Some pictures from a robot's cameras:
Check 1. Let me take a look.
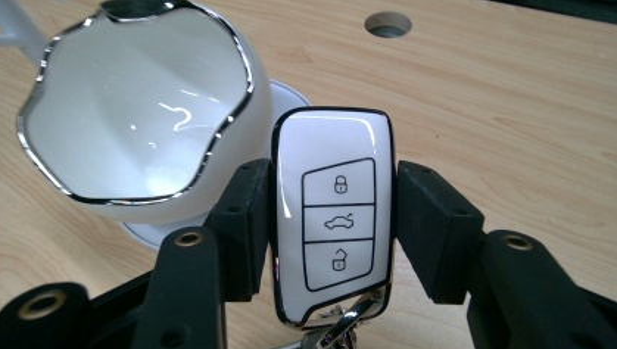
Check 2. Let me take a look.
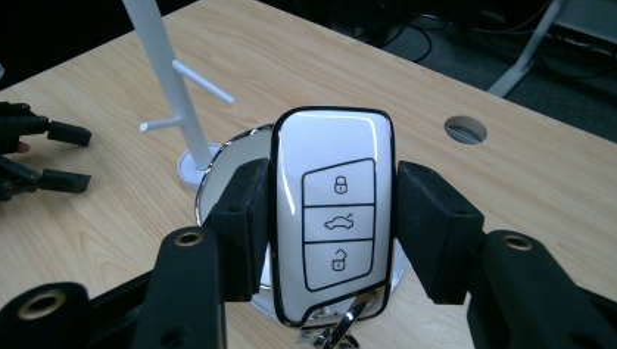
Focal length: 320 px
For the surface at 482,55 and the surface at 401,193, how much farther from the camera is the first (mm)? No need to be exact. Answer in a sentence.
The depth offset of the surface at 482,55 relative to the surface at 401,193 is 1443 mm.
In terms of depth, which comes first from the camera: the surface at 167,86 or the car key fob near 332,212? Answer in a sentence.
Between the surface at 167,86 and the car key fob near 332,212, the one closer to the camera is the car key fob near 332,212.
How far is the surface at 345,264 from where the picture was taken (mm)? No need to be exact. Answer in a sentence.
The photo places the surface at 345,264 at a depth of 99 mm.
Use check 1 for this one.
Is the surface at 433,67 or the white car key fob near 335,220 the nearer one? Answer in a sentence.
The surface at 433,67 and the white car key fob near 335,220 differ in depth, and the closer of them is the white car key fob near 335,220.
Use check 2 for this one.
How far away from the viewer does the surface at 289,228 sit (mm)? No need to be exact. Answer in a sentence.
The distance between the lens and the surface at 289,228 is 98 mm.
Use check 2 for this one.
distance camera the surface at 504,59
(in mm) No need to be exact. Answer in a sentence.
The z-distance from the camera to the surface at 504,59 is 1516 mm.
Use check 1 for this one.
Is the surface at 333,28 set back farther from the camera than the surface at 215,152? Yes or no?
Yes.
